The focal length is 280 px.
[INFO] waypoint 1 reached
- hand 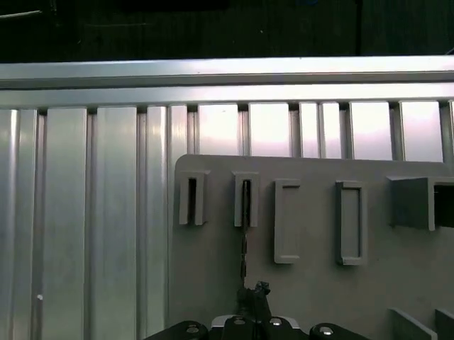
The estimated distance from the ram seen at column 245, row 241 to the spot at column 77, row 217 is 128 millimeters.
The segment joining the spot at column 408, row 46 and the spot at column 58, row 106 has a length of 1239 millimeters.
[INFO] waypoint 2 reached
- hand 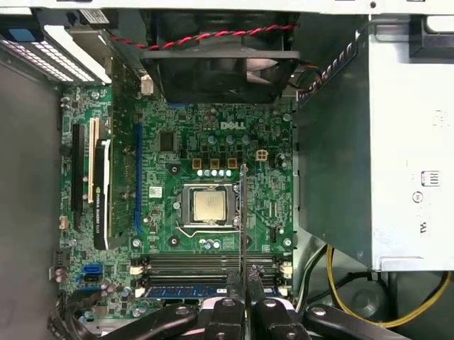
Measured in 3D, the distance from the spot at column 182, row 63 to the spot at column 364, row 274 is 285 millimeters.
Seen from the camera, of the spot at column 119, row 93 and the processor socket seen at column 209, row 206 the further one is the processor socket seen at column 209, row 206.
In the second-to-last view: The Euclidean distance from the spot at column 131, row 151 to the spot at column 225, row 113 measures 77 millimeters.
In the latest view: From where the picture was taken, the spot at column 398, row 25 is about 157 millimeters away.
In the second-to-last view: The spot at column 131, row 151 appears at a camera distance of 214 millimeters.
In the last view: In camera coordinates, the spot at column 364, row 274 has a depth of 306 millimeters.
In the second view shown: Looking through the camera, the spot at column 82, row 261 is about 291 millimeters away.
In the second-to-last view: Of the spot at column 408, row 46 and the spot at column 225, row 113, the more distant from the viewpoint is the spot at column 408, row 46.
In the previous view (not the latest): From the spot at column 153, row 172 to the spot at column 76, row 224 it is 70 millimeters.
